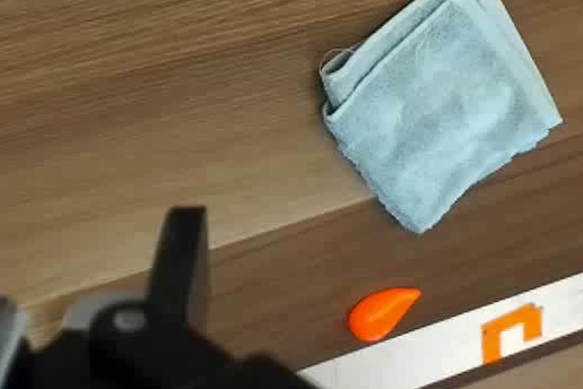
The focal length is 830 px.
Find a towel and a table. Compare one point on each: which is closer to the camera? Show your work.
Towel: at (443, 109), depth ≈ 70.4 cm
Table: at (118, 109), depth ≈ 63.9 cm
Compare the depths: 63.9 < 70.4
Answer: table
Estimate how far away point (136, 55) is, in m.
0.62
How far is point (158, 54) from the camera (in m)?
0.63
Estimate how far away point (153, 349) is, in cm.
10.6
